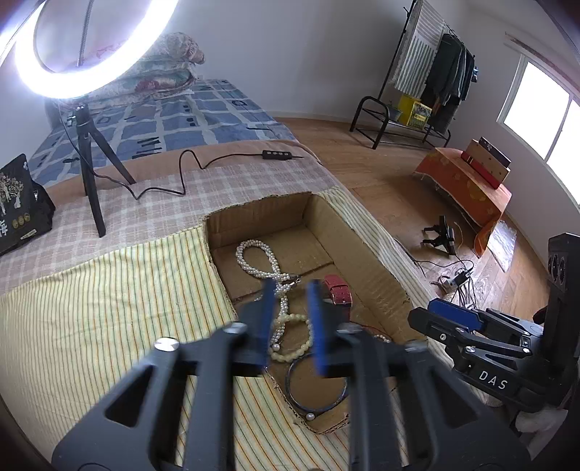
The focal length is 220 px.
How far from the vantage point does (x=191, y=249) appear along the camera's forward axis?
0.923 ft

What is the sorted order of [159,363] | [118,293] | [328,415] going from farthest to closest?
1. [118,293]
2. [328,415]
3. [159,363]

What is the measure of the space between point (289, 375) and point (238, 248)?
16.8cm

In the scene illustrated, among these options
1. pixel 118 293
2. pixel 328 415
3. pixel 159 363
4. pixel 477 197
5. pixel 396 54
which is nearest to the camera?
pixel 159 363

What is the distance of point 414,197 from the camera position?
123.6 cm

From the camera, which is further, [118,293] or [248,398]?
[118,293]

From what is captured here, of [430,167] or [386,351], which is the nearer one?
[386,351]

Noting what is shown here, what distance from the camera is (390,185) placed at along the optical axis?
125.2 cm

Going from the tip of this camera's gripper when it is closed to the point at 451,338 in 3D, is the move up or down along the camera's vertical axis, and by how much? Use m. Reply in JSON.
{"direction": "down", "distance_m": 0.041}

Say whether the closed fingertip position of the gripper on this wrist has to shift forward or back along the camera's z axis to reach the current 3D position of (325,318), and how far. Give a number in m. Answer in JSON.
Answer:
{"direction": "back", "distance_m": 0.047}

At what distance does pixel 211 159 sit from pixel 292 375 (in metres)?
0.421

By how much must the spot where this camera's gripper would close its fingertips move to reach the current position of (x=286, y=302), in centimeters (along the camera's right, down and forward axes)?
(-0.5, 5.1, 12.0)

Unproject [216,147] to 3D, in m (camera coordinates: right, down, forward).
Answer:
(-0.174, -0.190, 0.480)

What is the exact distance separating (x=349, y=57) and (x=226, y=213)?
1.914 m

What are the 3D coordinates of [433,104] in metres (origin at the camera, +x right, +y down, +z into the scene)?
(1.461, -1.274, 1.690)

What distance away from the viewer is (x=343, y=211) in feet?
1.300

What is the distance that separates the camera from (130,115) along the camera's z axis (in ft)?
1.964

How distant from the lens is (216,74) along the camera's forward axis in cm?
115.7

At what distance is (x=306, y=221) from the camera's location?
343 millimetres

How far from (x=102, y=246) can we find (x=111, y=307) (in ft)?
0.341

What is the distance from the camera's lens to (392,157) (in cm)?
160.6

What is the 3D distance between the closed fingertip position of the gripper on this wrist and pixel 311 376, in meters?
0.141

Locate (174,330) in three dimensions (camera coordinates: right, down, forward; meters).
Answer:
(-0.127, 0.112, 0.203)

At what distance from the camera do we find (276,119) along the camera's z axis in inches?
63.10

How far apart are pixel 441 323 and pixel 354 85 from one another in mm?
2107

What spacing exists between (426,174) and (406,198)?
1.248ft

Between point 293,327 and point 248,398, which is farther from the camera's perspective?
point 293,327
